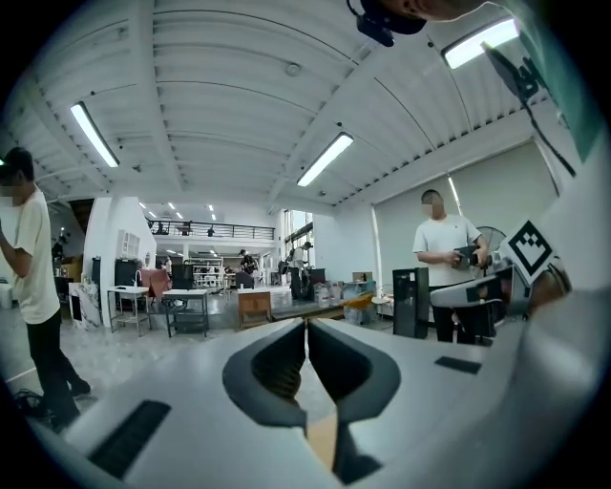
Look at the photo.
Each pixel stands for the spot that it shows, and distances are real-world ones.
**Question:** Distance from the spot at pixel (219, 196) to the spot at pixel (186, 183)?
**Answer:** roughly 0.80 m

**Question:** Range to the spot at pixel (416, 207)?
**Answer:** roughly 2.42 m

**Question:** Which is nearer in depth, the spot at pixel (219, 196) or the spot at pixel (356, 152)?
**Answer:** the spot at pixel (356, 152)

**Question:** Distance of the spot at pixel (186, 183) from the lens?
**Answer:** roughly 2.49 m

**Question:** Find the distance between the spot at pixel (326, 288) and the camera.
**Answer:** roughly 3.58 m

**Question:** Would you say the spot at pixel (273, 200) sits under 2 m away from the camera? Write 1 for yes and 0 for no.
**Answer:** 0

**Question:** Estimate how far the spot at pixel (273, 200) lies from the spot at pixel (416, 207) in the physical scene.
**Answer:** roughly 3.13 m

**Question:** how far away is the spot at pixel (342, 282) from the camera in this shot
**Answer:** roughly 3.67 m

